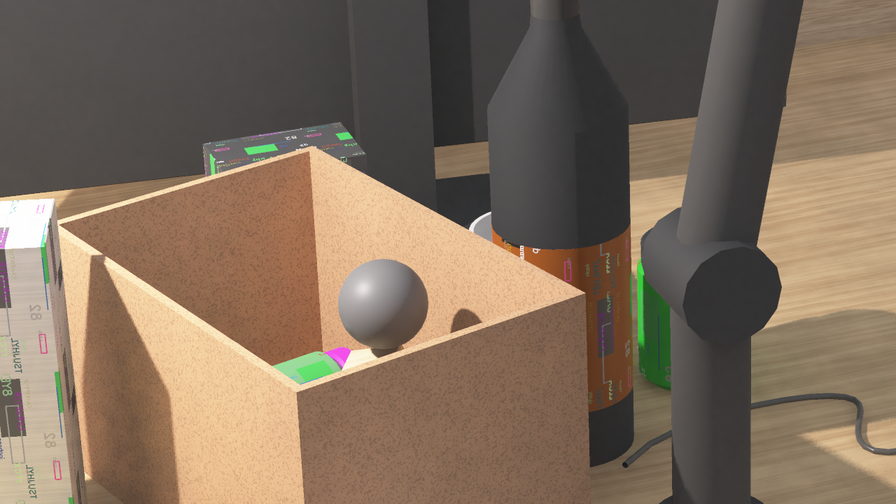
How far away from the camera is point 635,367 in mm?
1951

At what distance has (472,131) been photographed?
2.139 metres

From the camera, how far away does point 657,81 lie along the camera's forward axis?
2153mm

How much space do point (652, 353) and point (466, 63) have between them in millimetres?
319

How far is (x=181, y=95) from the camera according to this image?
6.828ft

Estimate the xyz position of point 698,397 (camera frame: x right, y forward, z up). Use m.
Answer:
(0.144, 1.633, -0.083)

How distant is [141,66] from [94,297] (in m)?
0.348

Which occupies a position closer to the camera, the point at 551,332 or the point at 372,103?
the point at 551,332

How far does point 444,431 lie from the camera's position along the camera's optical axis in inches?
64.43

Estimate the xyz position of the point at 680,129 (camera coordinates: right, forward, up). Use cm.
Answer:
(19.2, 234.4, 10.1)

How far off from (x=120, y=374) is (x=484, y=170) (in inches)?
23.30

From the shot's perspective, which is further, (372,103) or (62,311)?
(372,103)

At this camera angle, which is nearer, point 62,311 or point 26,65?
point 62,311

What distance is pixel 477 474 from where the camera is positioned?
1662mm

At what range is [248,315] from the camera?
6.230 feet

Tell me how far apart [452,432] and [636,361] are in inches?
13.60

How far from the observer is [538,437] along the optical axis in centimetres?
168.1
